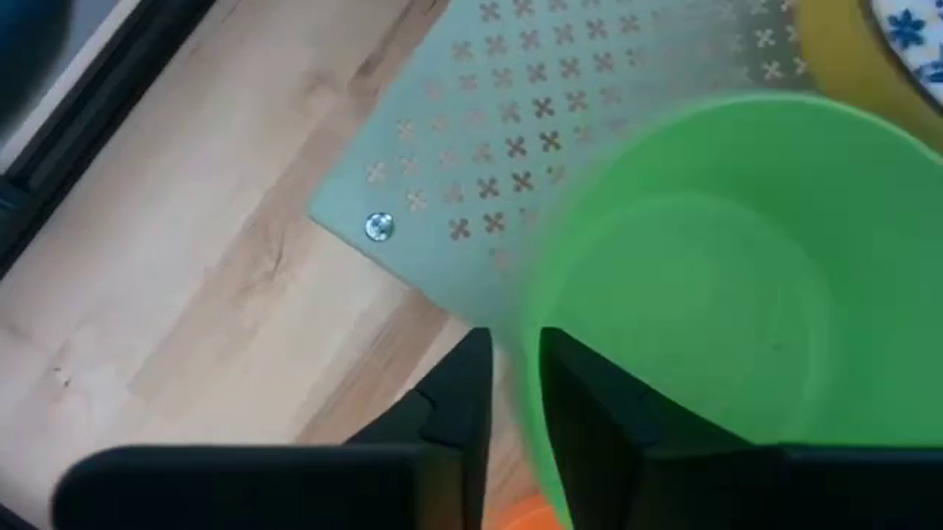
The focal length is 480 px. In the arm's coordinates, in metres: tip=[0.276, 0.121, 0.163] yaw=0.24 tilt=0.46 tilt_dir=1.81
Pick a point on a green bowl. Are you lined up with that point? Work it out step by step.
Green bowl: at (738, 265)
Where the gripper would land: (506, 344)
Offset right in the picture ≈ 0.067 m
Offset up in the picture ≈ 0.024 m
Picture right, in the arm's axes = (cos(yaw), sin(yaw)) = (cos(0.24), sin(0.24)) = (0.971, 0.238)
Picture up, in the arm's axes = (-sin(yaw), cos(yaw)) = (-0.238, 0.971)
Move = offset right · picture right + offset up · picture up = 0.067 · (0.971, 0.238) + 0.024 · (-0.238, 0.971) = (0.059, 0.039) m
New position = tip + move = (0.276, 0.121) + (0.059, 0.039) = (0.335, 0.160) m
Distance to move = √(0.059² + 0.039²) = 0.071 m
Lined up (within 0.02 m)? 0.071 ≥ 0.02, so no
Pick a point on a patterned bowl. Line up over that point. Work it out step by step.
Patterned bowl: at (873, 39)
Where the gripper would land: (506, 344)
Offset right in the picture ≈ 0.095 m
Offset up in the picture ≈ 0.082 m
Picture right, in the arm's axes = (cos(yaw), sin(yaw)) = (cos(0.24), sin(0.24)) = (0.971, 0.238)
Picture up, in the arm's axes = (-sin(yaw), cos(yaw)) = (-0.238, 0.971)
Move = offset right · picture right + offset up · picture up = 0.095 · (0.971, 0.238) + 0.082 · (-0.238, 0.971) = (0.073, 0.102) m
New position = tip + move = (0.276, 0.121) + (0.073, 0.102) = (0.349, 0.223) m
Distance to move = √(0.073² + 0.102²) = 0.125 m
Lined up already (within 0.02 m)? 0.125 ≥ 0.02, so no
